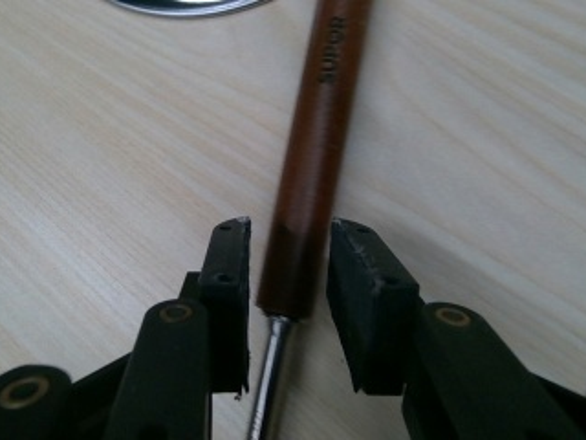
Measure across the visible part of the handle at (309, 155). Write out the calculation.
Real size ≈ 1.7 cm
Opposite edges: (285, 150), (339, 161)
Size in the image = √((339 − 285)² + (161 − 150)²) = 55 px
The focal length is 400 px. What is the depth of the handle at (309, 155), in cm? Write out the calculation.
Depth = focal length × real size / size in the image = 400 × 1.7 / 55 = 12.4 cm
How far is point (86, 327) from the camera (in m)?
0.139
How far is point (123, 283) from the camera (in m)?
0.139
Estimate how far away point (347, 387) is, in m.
0.122
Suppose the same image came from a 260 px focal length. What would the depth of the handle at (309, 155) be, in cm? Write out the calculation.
Depth = focal length × real size / size in the image = 260 × 1.7 / 55 = 8.0 cm
